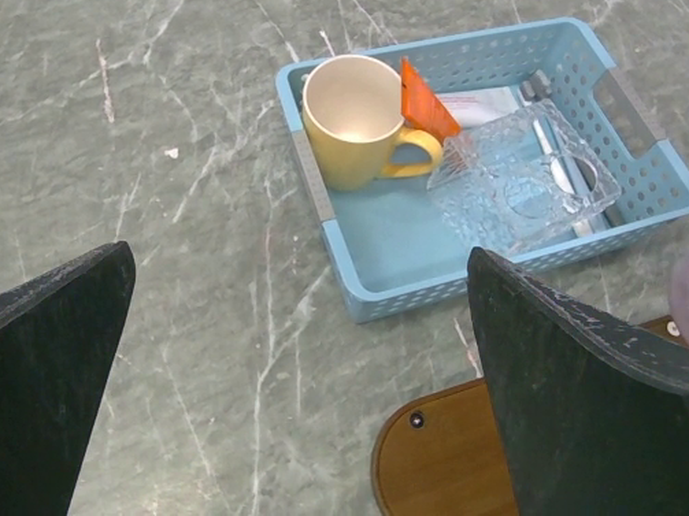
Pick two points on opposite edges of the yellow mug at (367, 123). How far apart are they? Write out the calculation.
Actual size ≈ 10.9 cm
Endpoints: (342, 55), (387, 177)
Size in pixels = √((387 - 342)² + (177 - 55)²) = 130 px
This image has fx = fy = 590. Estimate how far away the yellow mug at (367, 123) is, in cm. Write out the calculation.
Distance = focal length · actual size / size in pixels = 590 · 10.9 / 130 = 49.5 cm
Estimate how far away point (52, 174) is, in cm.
50.6
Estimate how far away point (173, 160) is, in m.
0.52
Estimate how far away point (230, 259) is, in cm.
48.2
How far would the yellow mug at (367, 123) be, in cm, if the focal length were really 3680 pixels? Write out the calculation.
Distance = focal length · actual size / size in pixels = 3680 · 10.9 / 130 = 308.6 cm
